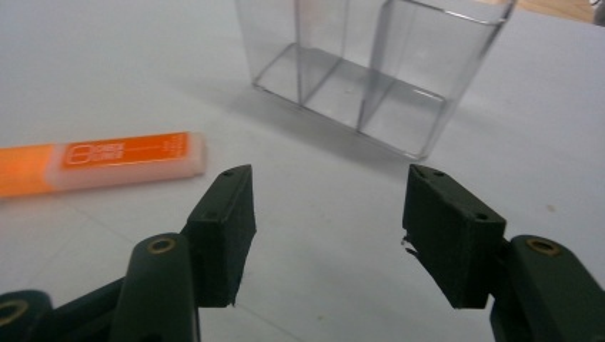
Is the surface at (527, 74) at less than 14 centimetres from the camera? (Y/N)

N

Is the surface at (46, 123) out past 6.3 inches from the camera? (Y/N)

Y

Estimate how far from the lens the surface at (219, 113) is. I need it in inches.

I'd say 8.0 inches.

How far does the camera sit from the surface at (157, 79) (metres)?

Approximately 0.221 metres.

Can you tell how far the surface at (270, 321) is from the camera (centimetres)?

13.7 centimetres or so.

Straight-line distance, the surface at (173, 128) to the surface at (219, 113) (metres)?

Around 0.030 metres.

